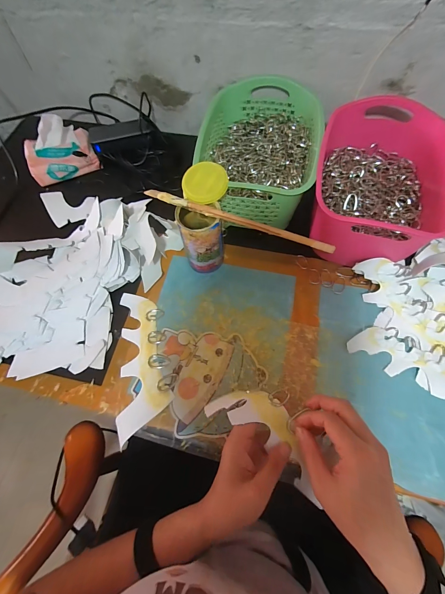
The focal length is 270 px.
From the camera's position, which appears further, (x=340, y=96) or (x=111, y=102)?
(x=111, y=102)

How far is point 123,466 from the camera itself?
22.05 inches

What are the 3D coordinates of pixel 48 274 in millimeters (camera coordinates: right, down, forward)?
(-290, -37, 452)

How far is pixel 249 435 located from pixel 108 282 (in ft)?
1.063

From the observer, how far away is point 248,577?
0.275m

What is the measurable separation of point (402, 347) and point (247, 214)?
1.041 ft

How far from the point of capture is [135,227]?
1.542ft

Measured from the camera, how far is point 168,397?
1.300 ft

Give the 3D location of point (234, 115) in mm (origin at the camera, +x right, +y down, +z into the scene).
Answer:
(25, -365, 548)

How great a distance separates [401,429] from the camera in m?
0.371

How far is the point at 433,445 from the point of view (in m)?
0.359

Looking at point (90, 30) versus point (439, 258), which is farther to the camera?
point (90, 30)

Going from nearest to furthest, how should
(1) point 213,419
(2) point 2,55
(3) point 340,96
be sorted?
1. (1) point 213,419
2. (3) point 340,96
3. (2) point 2,55

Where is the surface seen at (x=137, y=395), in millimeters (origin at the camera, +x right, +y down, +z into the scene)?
(-125, 144, 397)

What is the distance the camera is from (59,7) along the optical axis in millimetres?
486

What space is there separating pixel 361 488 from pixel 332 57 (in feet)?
1.979

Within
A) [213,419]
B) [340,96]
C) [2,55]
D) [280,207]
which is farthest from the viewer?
[2,55]

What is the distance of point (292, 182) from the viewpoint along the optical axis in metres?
0.490

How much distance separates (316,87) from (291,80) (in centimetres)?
4.6

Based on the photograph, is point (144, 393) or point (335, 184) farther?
point (335, 184)

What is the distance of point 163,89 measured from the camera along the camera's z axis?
0.564 meters

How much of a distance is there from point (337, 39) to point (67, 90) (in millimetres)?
580

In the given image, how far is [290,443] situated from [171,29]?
0.658 metres
